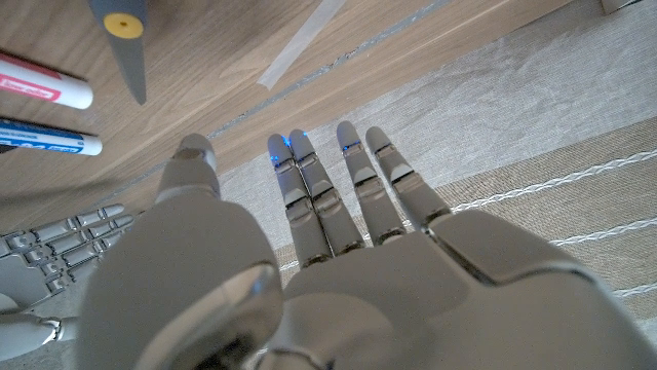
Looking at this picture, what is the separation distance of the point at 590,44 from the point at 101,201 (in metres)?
0.956

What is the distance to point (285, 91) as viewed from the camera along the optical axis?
1.024ft

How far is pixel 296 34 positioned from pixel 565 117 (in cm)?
50.3

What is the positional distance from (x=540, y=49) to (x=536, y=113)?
0.344ft

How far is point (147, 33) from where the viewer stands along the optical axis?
0.149m

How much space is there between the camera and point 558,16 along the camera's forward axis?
1.340ft

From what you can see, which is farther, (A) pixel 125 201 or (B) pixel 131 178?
(A) pixel 125 201

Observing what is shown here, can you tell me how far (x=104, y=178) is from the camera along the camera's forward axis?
363 millimetres

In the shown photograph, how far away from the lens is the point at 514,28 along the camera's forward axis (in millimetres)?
423

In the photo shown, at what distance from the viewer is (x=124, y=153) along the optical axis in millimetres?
308

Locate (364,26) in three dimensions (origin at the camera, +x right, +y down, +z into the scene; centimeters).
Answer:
(4.2, -15.5, 23.4)

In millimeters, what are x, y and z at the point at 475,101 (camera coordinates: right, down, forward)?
(306, -165, 460)

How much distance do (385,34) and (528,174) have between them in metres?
0.392

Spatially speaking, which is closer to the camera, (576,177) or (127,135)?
(127,135)

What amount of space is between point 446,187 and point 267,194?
0.453 metres

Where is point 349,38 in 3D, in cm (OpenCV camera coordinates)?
(2.8, -15.0, 24.6)

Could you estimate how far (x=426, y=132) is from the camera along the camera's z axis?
0.497 meters

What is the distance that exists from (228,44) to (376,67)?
237 millimetres

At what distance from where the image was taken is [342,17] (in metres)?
0.210

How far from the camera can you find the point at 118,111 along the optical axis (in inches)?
8.50

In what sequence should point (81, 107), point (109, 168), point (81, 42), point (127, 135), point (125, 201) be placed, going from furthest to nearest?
point (125, 201) > point (109, 168) > point (127, 135) > point (81, 107) > point (81, 42)

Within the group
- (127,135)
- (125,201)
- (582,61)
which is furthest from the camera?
(125,201)

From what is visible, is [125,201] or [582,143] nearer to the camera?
[582,143]
